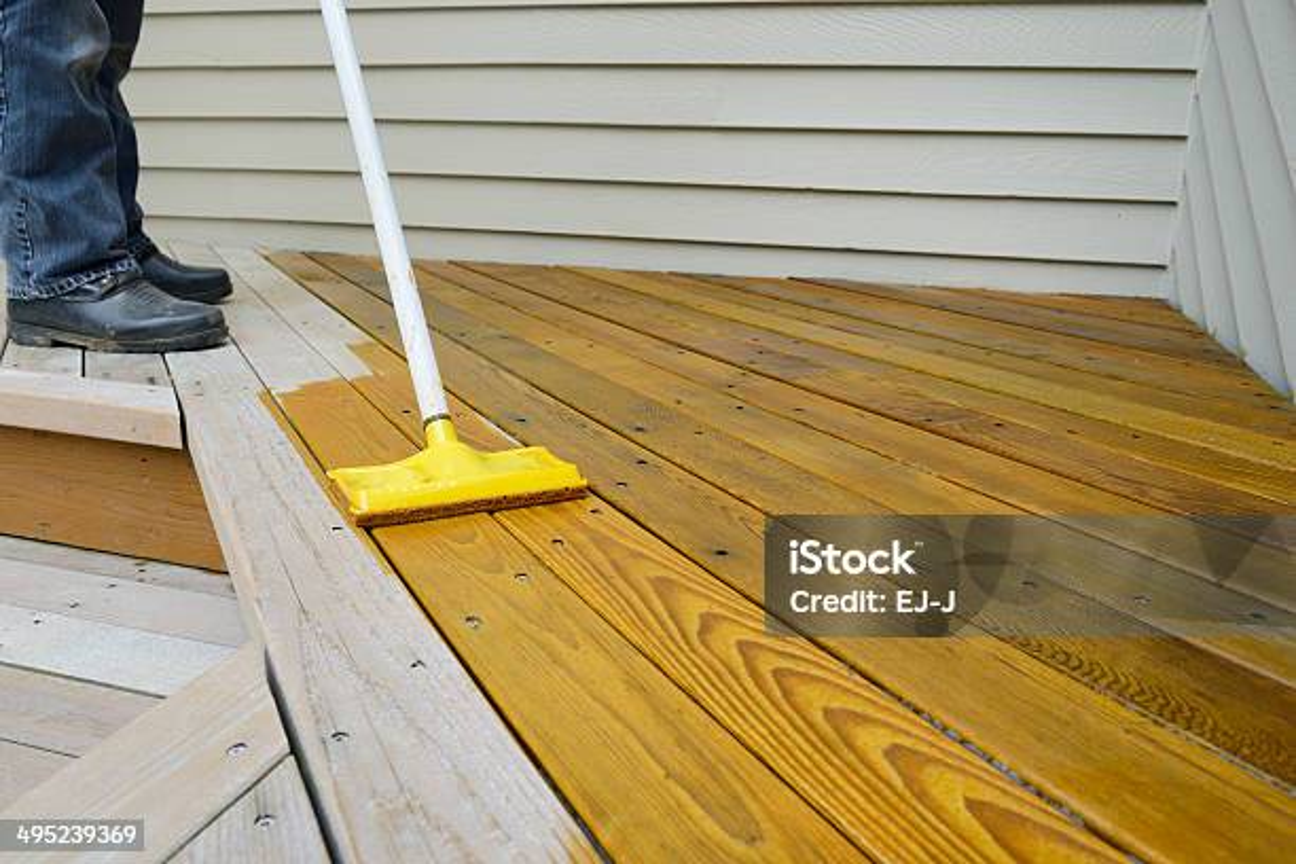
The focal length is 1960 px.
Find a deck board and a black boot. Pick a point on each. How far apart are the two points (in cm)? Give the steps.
Deck board: at (922, 409), depth: about 243.1 cm
Black boot: at (117, 318), depth: about 262.4 cm
Difference across the image: about 105.8 cm
Depth difference = 262.4 - 243.1 = 19.3 cm
Distance = sqrt(difference across the image^2 + depth difference^2) = sqrt(105.8^2 + 19.3^2) = 107.5 cm
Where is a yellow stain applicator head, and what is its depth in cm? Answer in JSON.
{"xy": [456, 481], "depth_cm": 200.1}
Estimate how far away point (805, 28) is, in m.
3.43
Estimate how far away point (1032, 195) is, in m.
3.33
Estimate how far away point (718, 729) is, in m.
1.62
